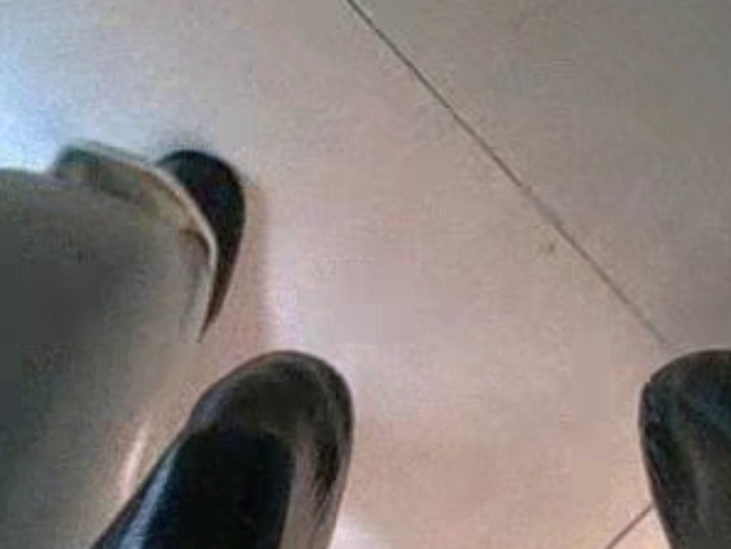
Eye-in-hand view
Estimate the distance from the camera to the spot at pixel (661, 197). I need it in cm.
63.9 centimeters
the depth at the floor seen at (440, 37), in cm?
60.8 centimeters
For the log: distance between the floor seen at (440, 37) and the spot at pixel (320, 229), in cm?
14.0 centimeters
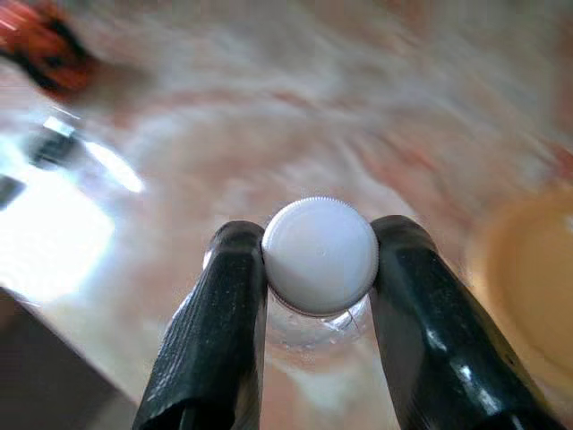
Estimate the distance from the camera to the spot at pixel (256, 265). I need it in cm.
7.8 centimeters
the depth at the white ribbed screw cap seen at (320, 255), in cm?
8.5 centimeters
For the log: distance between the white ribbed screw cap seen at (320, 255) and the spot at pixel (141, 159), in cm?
34.3 centimeters
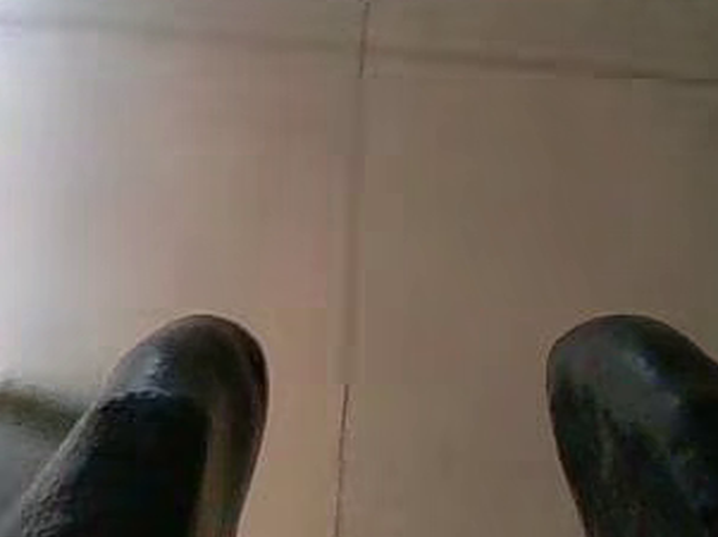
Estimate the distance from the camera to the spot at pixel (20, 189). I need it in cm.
60.7 centimeters
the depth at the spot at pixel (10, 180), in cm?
60.5 centimeters
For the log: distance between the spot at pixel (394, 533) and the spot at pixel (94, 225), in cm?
29.1 centimeters
